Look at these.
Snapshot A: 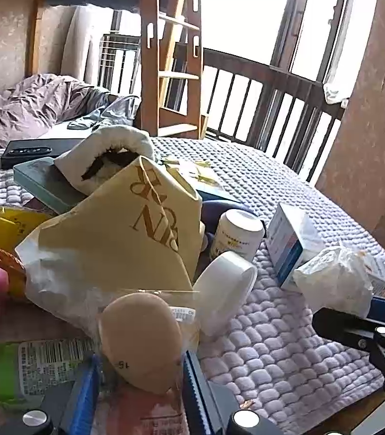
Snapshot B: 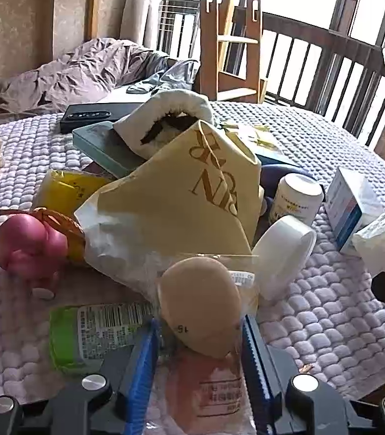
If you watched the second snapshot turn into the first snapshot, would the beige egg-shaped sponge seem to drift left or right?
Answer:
left
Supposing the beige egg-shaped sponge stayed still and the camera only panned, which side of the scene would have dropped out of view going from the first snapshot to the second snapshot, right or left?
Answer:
right
